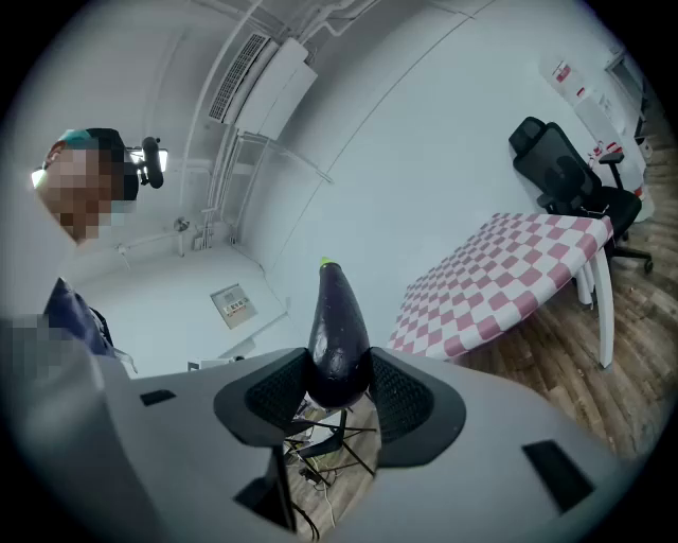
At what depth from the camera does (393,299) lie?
1526mm

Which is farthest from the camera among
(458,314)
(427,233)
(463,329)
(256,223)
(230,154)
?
(256,223)

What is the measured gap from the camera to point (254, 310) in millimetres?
2026

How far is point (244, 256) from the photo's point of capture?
94.19 inches

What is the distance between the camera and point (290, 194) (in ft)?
5.802

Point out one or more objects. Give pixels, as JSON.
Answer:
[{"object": "eggplant", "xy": [337, 330]}]

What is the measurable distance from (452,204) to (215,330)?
2.718 metres

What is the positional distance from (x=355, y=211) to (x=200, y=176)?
1.812 m

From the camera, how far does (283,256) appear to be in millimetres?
2117

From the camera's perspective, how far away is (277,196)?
6.172ft

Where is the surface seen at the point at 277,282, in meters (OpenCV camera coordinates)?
(-0.938, 0.214, 2.358)

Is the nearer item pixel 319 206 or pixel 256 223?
pixel 319 206

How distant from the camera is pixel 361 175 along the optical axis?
133.0cm

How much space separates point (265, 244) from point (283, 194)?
81.0 centimetres

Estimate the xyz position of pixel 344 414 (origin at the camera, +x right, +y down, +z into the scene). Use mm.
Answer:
(52, 1113, 970)

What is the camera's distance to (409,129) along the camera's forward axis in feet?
3.308

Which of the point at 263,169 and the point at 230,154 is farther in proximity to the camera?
the point at 263,169

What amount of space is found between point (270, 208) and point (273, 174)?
0.449m
